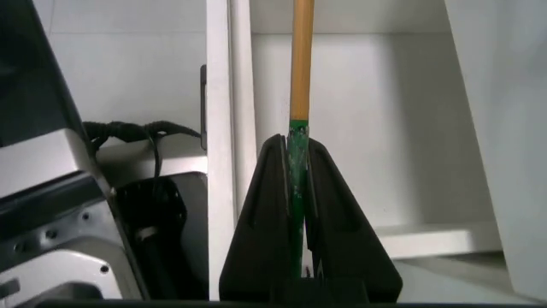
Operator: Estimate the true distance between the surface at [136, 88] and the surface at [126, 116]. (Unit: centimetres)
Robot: 8.6 cm
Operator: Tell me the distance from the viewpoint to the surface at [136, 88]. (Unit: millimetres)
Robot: 781 mm
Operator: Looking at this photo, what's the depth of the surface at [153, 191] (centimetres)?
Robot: 52.4 cm
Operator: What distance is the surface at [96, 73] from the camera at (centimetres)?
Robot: 79.8 cm
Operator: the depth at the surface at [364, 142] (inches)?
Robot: 14.7 in
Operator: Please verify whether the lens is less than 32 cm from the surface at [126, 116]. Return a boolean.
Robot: false
